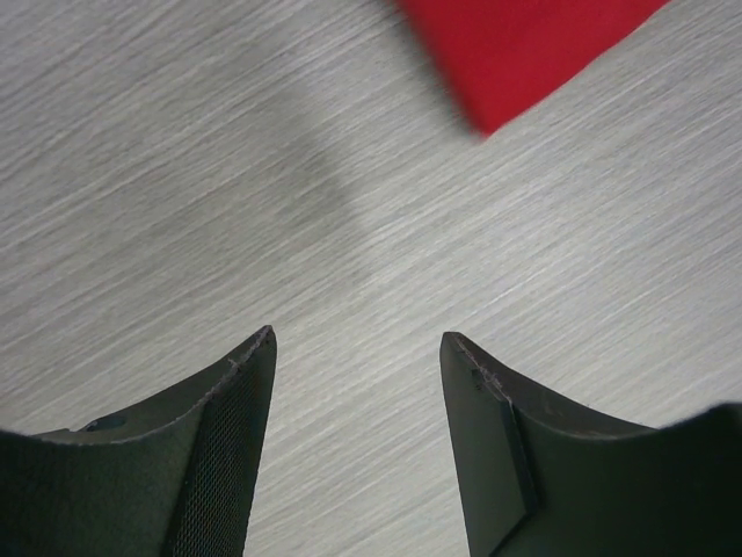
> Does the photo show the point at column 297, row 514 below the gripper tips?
Yes.
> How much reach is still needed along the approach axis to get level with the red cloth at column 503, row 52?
Around 0.153 m forward.
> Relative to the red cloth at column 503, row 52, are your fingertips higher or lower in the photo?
The fingertips are lower in the photo.
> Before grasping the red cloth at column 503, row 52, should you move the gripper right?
yes
